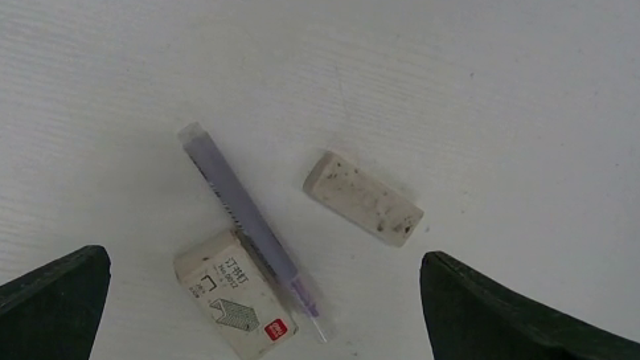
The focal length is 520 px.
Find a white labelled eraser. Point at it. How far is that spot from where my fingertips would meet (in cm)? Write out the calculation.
Where the fingertips would meet: at (261, 258), depth ≈ 14.9 cm
White labelled eraser: at (336, 184), depth ≈ 22.0 cm
Ahead = object depth - fingertip depth = 22.0 - 14.9 = 7.1 cm
Right of the fingertips ≈ 2.9 cm
Down from the fingertips ≈ -2.3 cm
Distance = sqrt(ahead^2 + right^2 + down^2) = sqrt(7.1^2 + 2.9^2 + (-2.3)^2) = 8.0 cm
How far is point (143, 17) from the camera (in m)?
0.192
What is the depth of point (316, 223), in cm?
23.4
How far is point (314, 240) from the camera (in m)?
0.236
